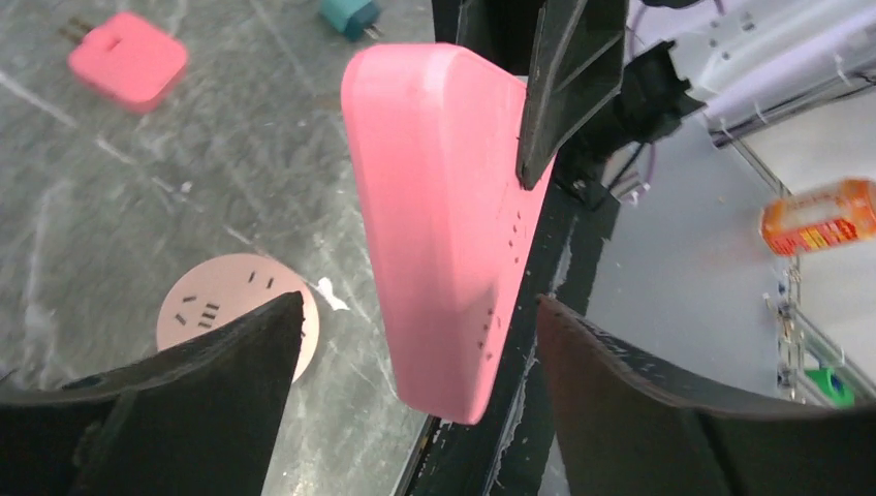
1. An arm moving in from the image's left side grabs the first object it reaches horizontally. Which is it, the round pink socket disc or the pink block located at [430, 100]? Format: JSON
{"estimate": "the round pink socket disc"}
2. If you scatter-plot the objects' pixel coordinates on matplotlib's default y-up axes without inverting them, which of the round pink socket disc or the blue plug is plotted higher? Format: JSON
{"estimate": "the round pink socket disc"}
3. If the image is cropped to the columns between its right edge and the pink block located at [430, 100]'s center, is the round pink socket disc's center inside the crop? Format: JSON
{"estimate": "no"}
